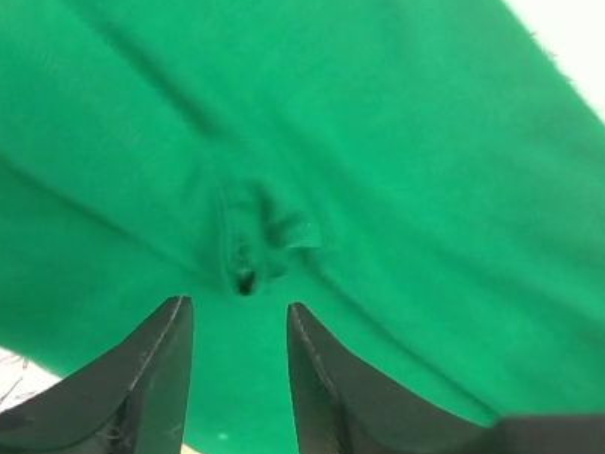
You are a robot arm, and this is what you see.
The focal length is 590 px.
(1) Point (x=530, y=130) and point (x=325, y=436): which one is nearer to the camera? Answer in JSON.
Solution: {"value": "point (x=325, y=436)"}
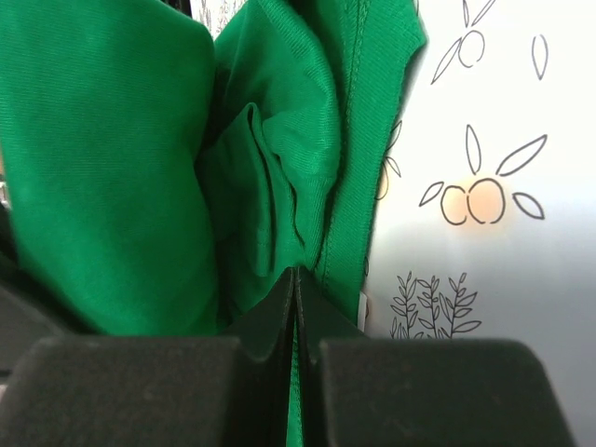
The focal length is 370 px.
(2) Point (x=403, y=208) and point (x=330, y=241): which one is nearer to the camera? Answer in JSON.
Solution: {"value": "point (x=403, y=208)"}
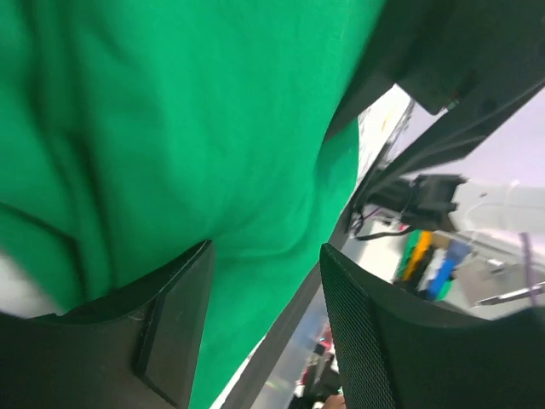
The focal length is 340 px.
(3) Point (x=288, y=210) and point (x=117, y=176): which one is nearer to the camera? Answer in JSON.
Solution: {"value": "point (x=117, y=176)"}
